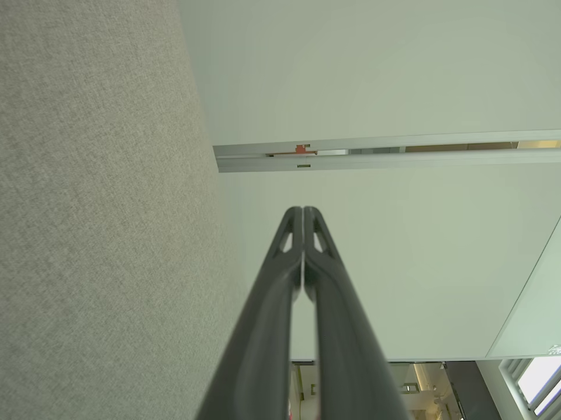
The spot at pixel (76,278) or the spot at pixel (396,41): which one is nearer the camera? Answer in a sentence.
The spot at pixel (76,278) is closest.

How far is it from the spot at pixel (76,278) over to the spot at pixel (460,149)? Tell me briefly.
Approximately 79.8 centimeters.

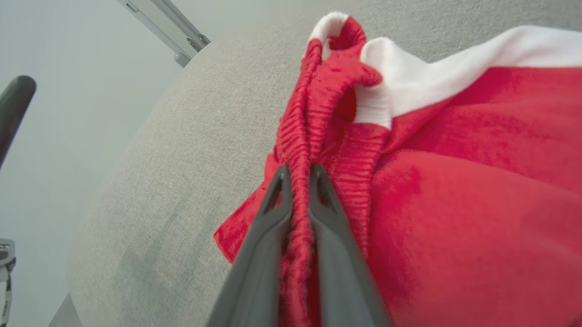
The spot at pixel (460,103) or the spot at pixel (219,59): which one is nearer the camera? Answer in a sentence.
The spot at pixel (460,103) is closest.

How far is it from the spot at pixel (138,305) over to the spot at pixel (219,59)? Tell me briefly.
Approximately 34.2 centimeters.

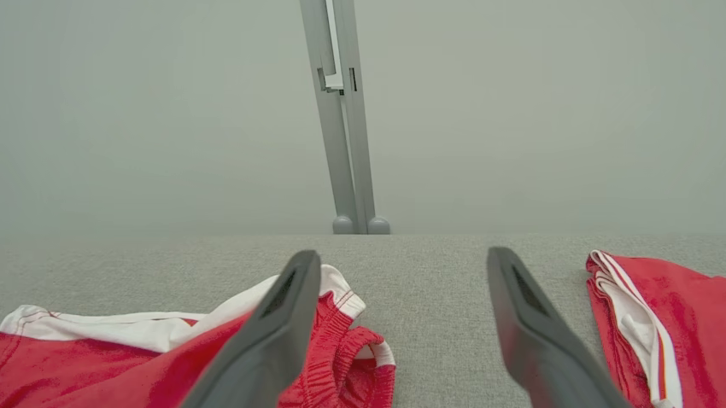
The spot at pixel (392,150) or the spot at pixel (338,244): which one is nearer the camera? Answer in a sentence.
The spot at pixel (338,244) is closest.

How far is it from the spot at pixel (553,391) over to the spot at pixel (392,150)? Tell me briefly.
Approximately 65.5 centimeters.

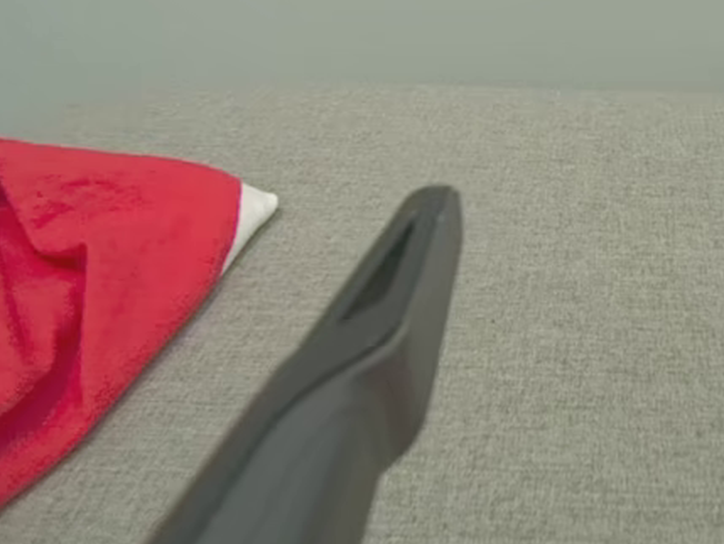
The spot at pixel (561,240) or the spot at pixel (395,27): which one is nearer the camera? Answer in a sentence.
The spot at pixel (561,240) is closest.

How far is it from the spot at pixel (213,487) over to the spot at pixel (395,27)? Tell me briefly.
Approximately 68.3 centimeters.

